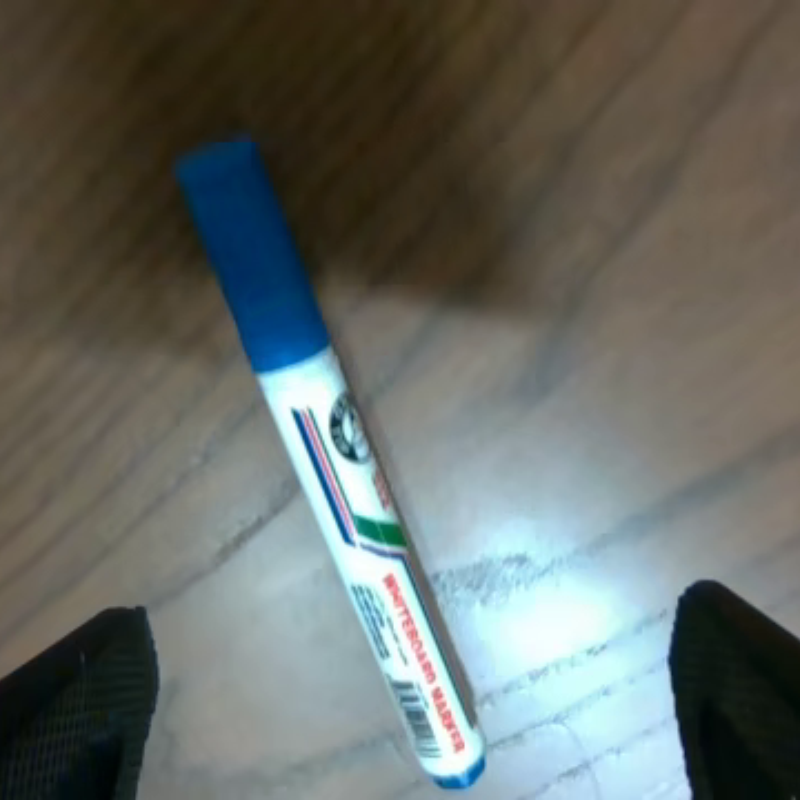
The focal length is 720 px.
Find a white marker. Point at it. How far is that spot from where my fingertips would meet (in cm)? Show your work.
Where the fingertips would meet: at (385, 661), depth ≈ 9.5 cm
White marker: at (232, 201), depth ≈ 11.7 cm
Ahead = object depth - fingertip depth = 11.7 - 9.5 = 2.2 cm
Right of the fingertips ≈ -2.5 cm
Down from the fingertips ≈ -6.7 cm
Distance = √(ahead² + right² + down²) = √(2.2² + (-2.5)² + (-6.7)²) = 7.5 cm
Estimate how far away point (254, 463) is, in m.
0.145
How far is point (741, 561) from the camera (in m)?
0.155
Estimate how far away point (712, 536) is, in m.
0.153
